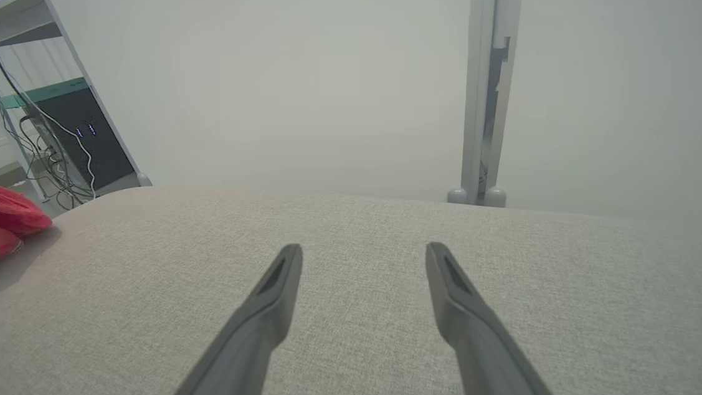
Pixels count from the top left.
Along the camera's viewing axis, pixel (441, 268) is nine centimetres out.
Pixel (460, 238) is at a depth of twenty-eight centimetres.
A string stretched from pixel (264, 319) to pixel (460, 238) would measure twenty-four centimetres.
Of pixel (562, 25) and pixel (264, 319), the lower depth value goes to pixel (264, 319).
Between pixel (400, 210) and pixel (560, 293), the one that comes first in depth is pixel (560, 293).
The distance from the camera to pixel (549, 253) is twenty-five centimetres.
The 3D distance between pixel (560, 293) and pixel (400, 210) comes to eighteen centimetres.
